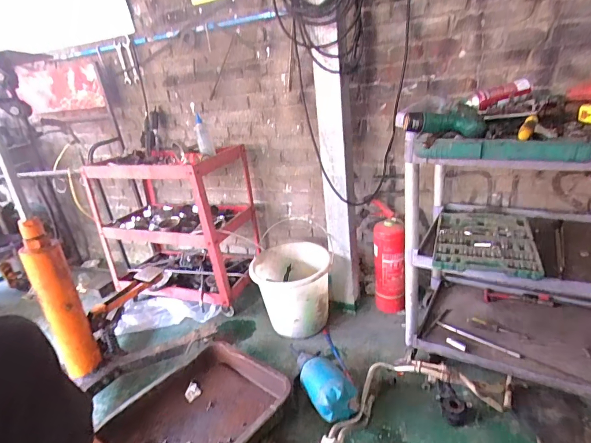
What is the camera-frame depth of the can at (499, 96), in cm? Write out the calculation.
Edge pixels: (468, 104), (529, 82)
True span parallel to the image plane: about 20.3 cm
Span in pixels = sqrt((529 - 468)^2 + (104 - 82)^2) = 65 px
Focal length: about 360 px
Distance = focal length * true span / span in pixels = 360 * 20.3 / 65 = 112.4 cm
